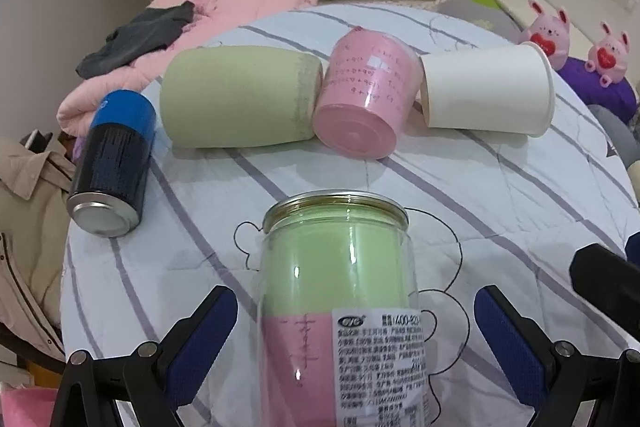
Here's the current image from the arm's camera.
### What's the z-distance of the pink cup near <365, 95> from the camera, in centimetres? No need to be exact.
15 cm

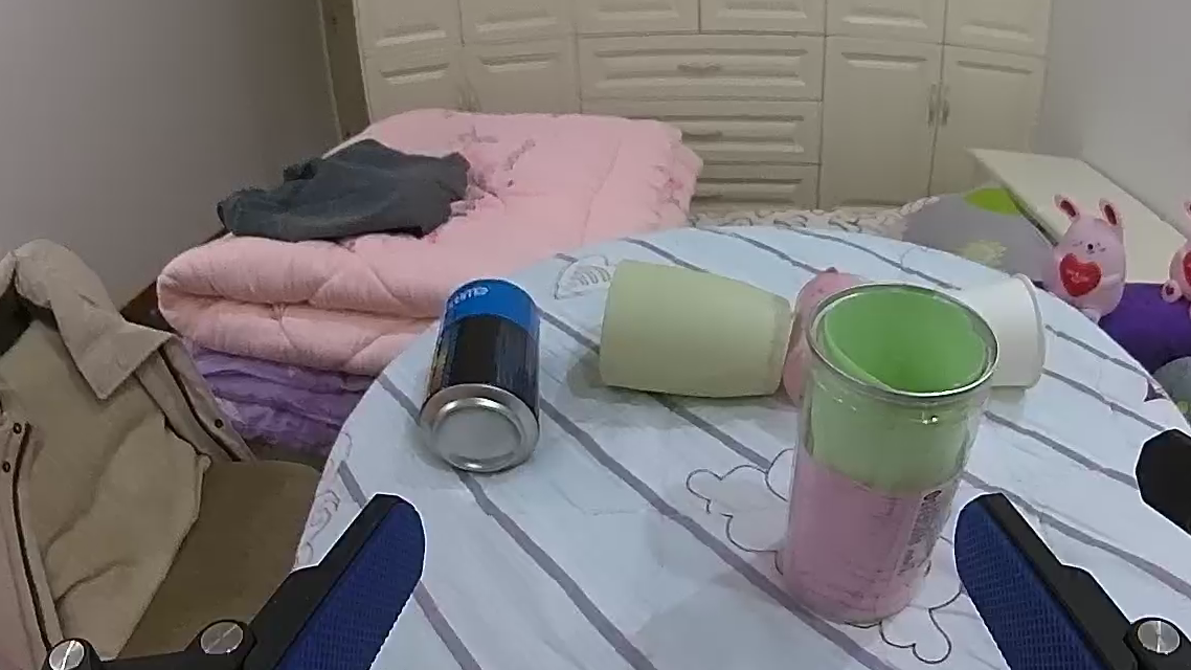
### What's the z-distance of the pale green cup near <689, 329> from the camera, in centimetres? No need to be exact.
36 cm

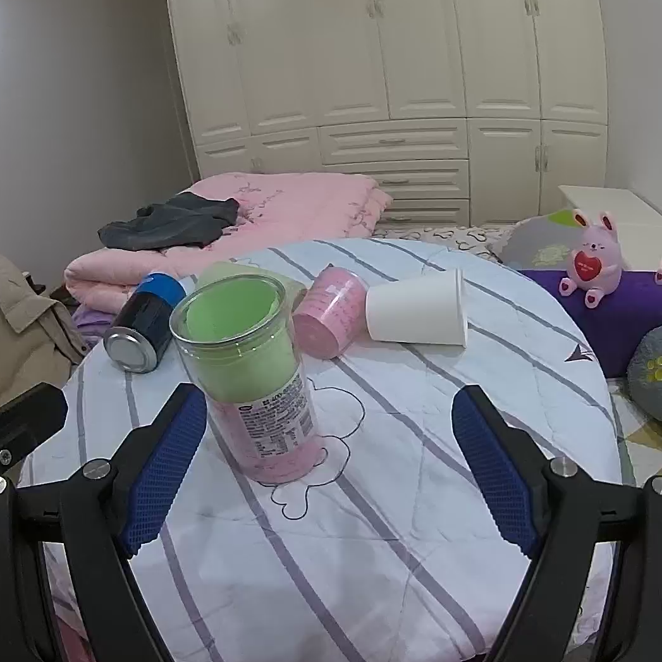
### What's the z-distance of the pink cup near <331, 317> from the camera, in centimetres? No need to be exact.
34 cm

